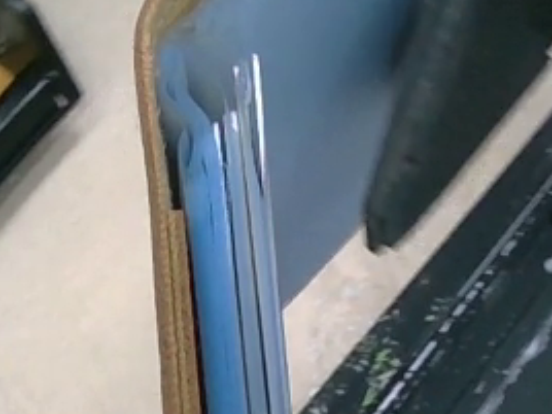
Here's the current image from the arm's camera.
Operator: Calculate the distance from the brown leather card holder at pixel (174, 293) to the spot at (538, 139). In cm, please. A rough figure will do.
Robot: Approximately 62 cm.
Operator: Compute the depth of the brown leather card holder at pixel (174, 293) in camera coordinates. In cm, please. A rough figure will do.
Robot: Approximately 8 cm.
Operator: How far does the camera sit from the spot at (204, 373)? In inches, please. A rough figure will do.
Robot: Approximately 3 in.
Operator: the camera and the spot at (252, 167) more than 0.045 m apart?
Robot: Yes.
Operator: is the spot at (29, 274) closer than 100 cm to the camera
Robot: Yes.
